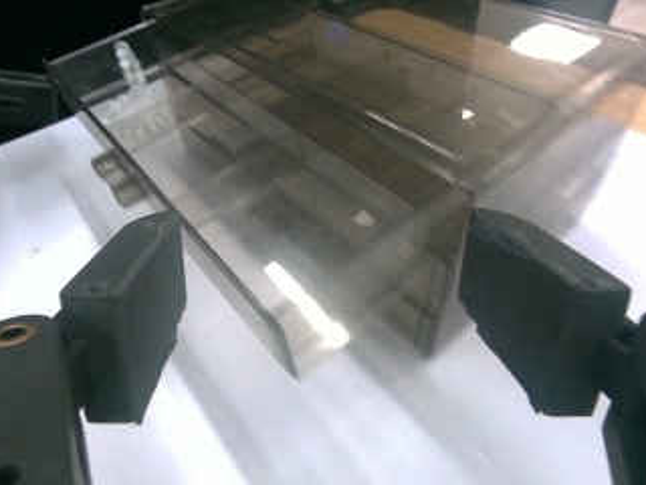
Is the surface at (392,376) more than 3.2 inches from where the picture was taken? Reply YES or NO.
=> YES
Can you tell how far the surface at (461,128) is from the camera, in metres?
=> 0.153 metres
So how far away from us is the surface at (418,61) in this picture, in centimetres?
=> 18.5 centimetres
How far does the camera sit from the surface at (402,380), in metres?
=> 0.203 metres
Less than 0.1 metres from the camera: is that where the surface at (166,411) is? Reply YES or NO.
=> NO
